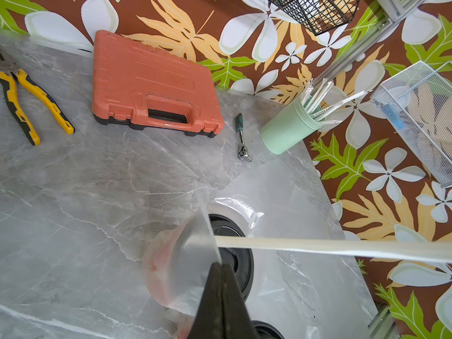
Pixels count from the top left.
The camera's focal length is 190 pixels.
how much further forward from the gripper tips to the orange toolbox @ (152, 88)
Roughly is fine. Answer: 35 cm.
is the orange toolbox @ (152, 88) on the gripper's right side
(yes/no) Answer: No
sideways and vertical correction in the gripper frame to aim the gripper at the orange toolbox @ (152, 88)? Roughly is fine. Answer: Left 14 cm and up 5 cm.
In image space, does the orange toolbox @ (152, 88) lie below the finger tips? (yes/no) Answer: No.
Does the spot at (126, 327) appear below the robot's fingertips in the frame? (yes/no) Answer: Yes.
